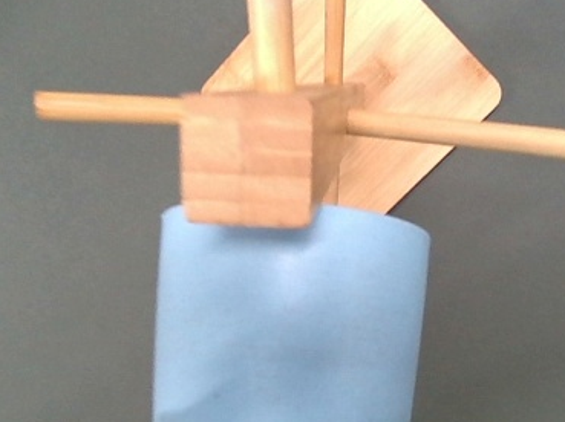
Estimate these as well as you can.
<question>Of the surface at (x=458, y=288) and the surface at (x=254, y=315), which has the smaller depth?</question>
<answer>the surface at (x=254, y=315)</answer>
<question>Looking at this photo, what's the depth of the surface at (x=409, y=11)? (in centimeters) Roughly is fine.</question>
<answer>41 centimetres</answer>
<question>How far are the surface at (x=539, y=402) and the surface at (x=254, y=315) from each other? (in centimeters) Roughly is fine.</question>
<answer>42 centimetres</answer>
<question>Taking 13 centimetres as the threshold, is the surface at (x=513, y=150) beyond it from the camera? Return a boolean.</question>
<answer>true</answer>
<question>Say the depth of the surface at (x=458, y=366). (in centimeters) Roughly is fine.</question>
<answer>47 centimetres</answer>
